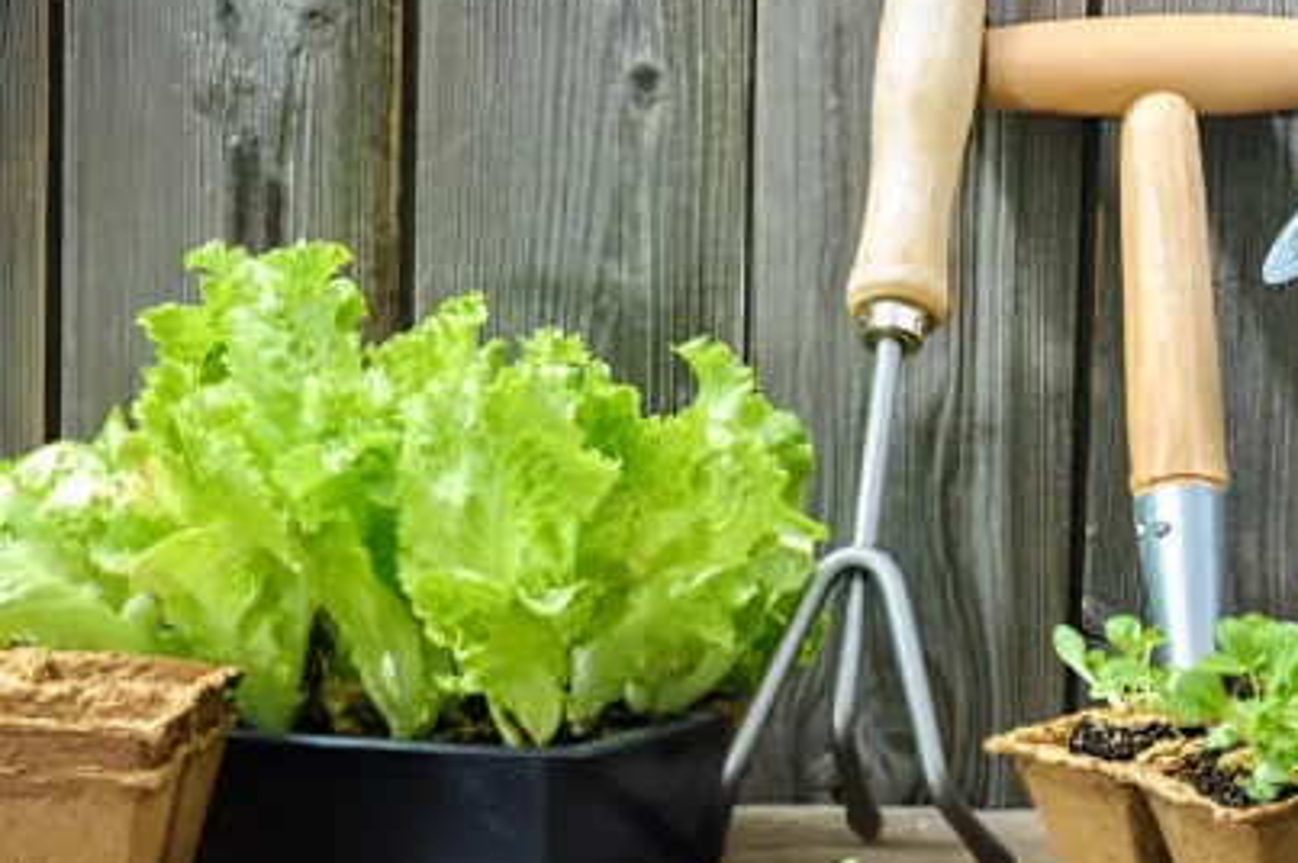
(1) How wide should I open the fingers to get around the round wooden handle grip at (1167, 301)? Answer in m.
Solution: 0.03m
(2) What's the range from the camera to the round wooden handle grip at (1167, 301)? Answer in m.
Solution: 1.59m
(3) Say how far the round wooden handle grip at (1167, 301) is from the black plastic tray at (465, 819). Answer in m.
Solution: 0.30m
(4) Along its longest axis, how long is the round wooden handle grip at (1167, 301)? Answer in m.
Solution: 0.13m
